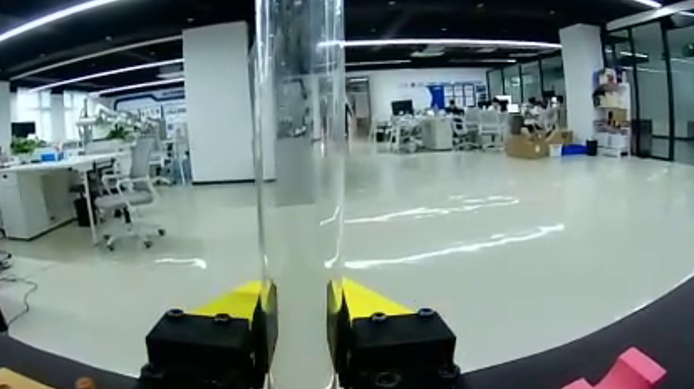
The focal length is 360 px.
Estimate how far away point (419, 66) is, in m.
5.439
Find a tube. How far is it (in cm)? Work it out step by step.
Pixel: (297, 103)
Opposite edges: (253, 145), (344, 145)
Apparent size = 344 - 253 = 91 px
Physical size ≈ 2.2 cm
Depth = focal length · physical size / apparent size = 360 · 2.2 / 91 = 8.7 cm
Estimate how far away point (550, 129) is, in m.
5.197
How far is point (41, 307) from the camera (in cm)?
147.9
